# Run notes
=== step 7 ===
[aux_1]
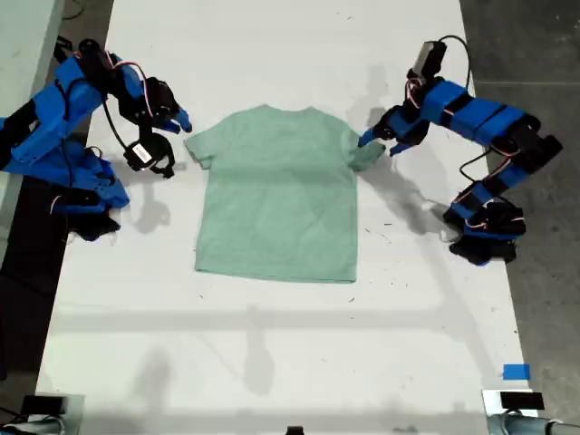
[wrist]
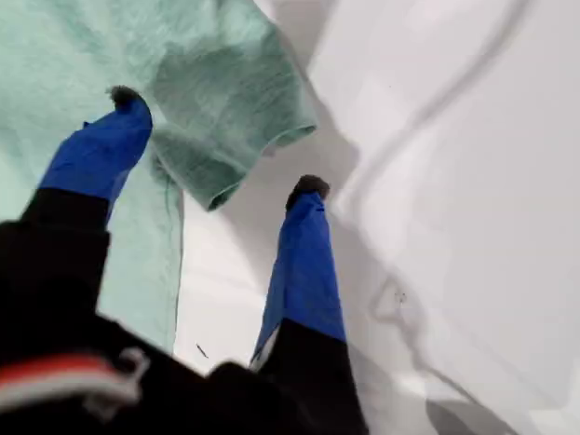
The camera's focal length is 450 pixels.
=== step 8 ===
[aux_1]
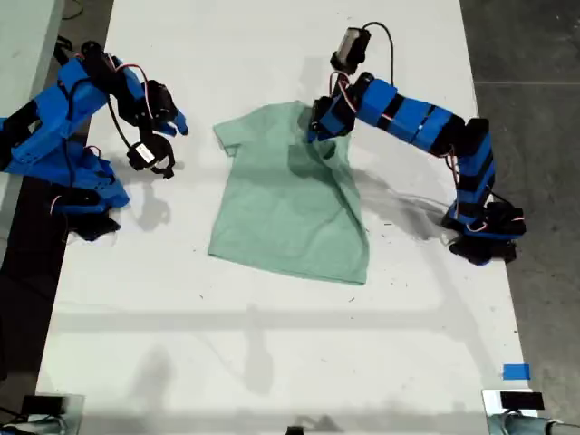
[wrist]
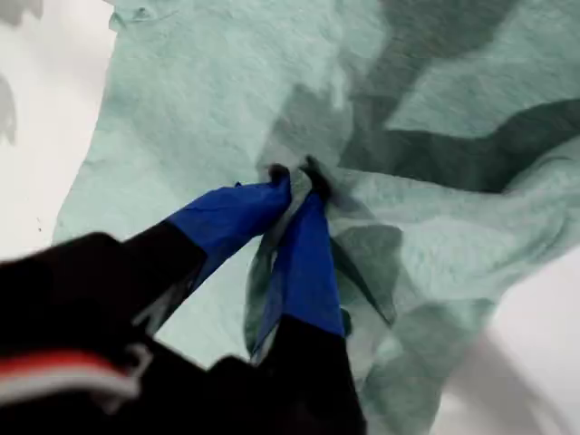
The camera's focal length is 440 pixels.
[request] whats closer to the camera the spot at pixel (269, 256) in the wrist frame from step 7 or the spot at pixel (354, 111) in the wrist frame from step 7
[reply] spot at pixel (354, 111) in the wrist frame from step 7
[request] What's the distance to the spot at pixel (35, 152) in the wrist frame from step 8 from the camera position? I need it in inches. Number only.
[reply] 12.4
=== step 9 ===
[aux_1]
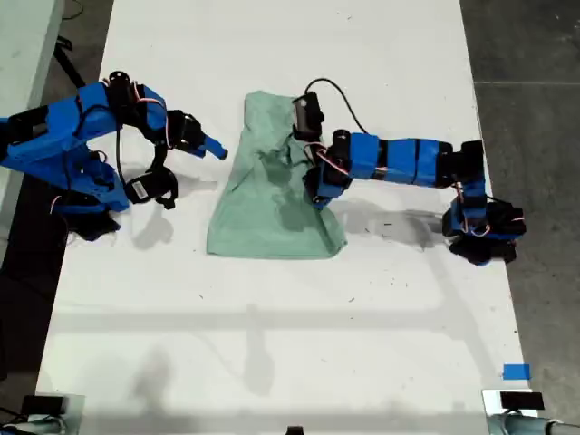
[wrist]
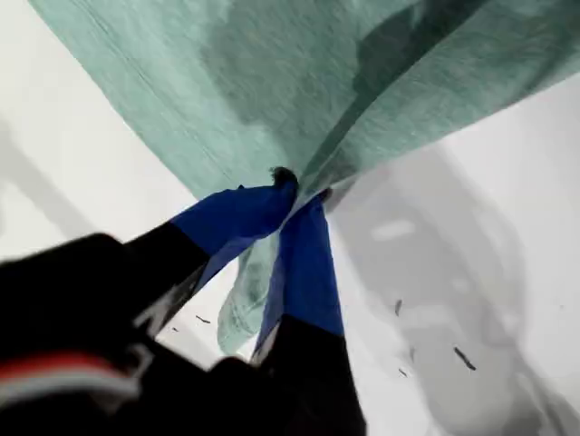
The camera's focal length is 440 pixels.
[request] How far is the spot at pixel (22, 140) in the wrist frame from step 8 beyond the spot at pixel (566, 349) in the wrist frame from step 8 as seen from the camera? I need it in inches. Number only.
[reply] 6.0
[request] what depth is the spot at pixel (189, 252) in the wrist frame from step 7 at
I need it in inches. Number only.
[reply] 9.7
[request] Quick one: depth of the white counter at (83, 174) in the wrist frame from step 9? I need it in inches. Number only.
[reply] 9.7
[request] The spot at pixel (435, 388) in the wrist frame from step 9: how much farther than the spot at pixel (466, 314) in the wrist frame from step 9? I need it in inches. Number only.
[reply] 1.5
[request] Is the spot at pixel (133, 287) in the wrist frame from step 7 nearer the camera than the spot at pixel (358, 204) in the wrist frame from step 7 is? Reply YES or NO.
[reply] NO
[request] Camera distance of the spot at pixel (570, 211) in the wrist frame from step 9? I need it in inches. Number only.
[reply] 6.2
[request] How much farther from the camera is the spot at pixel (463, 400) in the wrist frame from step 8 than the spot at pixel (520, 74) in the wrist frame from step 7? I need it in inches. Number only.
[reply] 1.3
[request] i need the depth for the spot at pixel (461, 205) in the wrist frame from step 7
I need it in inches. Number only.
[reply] 7.3
